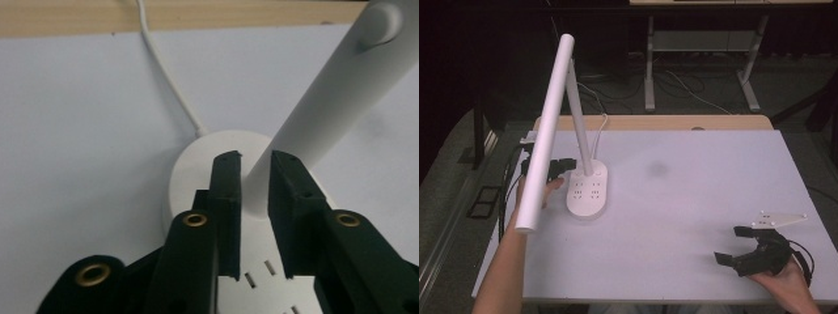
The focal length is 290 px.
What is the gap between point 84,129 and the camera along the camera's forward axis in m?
0.196

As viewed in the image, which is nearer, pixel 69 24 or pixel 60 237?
pixel 60 237

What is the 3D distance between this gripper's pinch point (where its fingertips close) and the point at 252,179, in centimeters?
2.4

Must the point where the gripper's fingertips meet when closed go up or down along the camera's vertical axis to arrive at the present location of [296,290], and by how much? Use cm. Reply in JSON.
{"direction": "down", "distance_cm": 5.9}

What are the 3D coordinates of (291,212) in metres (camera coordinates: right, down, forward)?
(0.022, 0.015, 0.075)

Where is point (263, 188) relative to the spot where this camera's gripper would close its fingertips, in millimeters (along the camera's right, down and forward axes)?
(7, 7, 16)

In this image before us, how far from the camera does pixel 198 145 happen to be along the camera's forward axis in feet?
0.572

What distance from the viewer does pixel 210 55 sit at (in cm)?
27.7

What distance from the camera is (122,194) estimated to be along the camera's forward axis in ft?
0.581

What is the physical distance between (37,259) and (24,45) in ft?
0.540

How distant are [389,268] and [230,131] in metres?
0.142

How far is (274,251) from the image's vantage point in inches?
5.79

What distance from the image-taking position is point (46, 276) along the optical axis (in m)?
0.144

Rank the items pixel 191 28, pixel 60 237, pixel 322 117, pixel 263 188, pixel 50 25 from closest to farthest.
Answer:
pixel 322 117 → pixel 263 188 → pixel 60 237 → pixel 50 25 → pixel 191 28

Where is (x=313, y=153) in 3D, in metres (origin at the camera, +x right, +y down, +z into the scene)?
(0.038, -0.001, 0.101)

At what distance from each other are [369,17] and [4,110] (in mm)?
208

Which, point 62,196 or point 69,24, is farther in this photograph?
point 69,24

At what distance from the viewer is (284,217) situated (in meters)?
0.082

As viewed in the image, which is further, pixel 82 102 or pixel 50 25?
pixel 50 25

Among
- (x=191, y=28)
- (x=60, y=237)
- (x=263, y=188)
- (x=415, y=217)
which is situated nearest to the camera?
(x=263, y=188)

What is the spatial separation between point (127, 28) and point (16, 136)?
0.520 feet

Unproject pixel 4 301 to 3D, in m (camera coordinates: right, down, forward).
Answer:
(-0.093, 0.066, 0.136)

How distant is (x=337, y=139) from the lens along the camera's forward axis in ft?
0.343

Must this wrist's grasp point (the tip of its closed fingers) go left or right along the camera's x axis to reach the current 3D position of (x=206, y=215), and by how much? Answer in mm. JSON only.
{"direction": "left", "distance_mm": 18}

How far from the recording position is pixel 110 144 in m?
0.194

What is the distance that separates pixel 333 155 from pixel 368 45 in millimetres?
185

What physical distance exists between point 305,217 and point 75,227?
0.133 m
